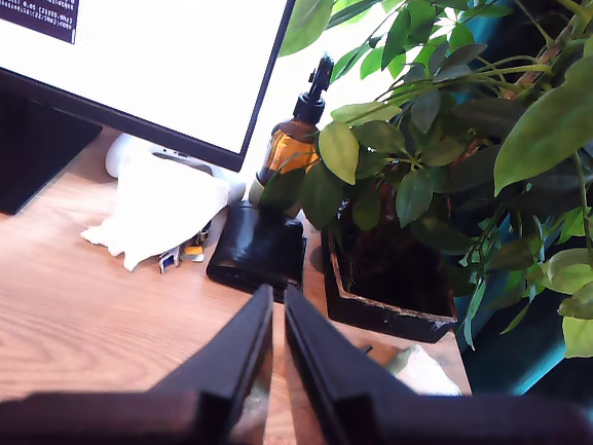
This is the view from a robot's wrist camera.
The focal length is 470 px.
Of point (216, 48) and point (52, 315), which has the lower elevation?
point (52, 315)
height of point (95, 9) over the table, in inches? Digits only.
8.1
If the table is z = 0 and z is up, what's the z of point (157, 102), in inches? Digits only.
6.0
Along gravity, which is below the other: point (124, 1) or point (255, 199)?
point (255, 199)
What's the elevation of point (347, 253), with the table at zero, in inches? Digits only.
1.2
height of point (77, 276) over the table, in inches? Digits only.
0.0
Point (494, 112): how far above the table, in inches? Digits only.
9.6
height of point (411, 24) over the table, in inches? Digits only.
9.9
